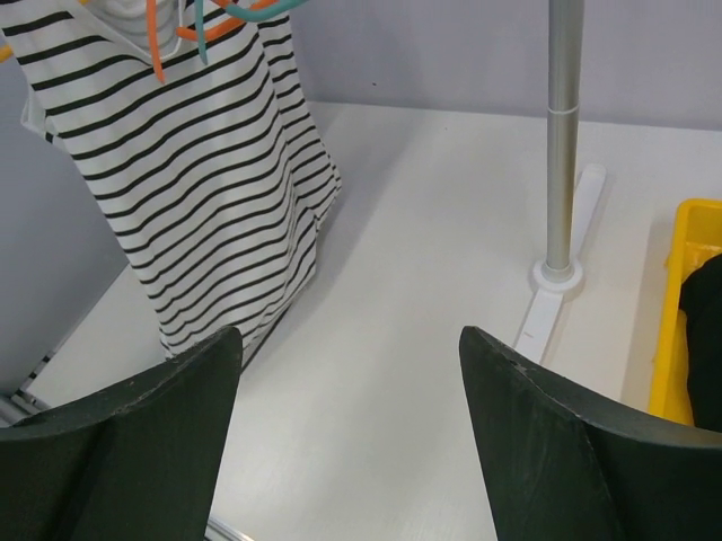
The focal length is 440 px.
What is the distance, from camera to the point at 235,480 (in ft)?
1.670

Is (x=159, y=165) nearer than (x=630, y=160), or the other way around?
(x=159, y=165)

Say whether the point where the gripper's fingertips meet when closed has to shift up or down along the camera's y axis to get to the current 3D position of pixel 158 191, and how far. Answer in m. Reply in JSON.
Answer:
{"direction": "up", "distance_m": 0.096}

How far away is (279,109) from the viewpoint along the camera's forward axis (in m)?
0.482

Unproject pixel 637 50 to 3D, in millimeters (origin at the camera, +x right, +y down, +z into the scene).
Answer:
(365, -296, 575)

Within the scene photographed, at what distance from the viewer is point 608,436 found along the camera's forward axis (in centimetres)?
6.3

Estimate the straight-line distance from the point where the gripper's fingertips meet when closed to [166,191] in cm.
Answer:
32.6

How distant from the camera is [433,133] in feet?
2.482

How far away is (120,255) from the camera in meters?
0.793

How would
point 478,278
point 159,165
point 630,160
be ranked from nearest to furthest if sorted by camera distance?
point 159,165 → point 478,278 → point 630,160

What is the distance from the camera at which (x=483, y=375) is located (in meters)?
0.122

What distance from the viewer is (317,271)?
654 mm

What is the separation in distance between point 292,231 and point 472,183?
0.974 feet

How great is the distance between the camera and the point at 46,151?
0.677 m

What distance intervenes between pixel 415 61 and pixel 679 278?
52.4 centimetres

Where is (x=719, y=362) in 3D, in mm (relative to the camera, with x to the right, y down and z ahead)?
(339, 84, 413)

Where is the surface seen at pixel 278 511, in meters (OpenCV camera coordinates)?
(-0.090, 0.258, 0.478)

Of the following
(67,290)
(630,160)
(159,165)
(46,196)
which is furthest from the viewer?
(67,290)

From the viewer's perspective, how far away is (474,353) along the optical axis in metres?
0.132

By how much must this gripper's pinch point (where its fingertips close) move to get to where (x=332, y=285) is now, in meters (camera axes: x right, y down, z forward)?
(-0.037, -0.004, 0.482)

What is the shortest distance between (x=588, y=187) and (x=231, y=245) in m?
0.463

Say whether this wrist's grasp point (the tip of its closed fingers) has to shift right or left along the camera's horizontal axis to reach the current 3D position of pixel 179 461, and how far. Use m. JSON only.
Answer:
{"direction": "left", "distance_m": 0.036}

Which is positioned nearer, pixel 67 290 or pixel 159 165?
pixel 159 165

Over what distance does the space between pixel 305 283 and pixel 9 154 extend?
0.473 m

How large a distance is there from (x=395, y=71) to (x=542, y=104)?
10.06 inches

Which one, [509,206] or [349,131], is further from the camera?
[349,131]

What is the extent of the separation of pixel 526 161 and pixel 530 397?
64.3cm
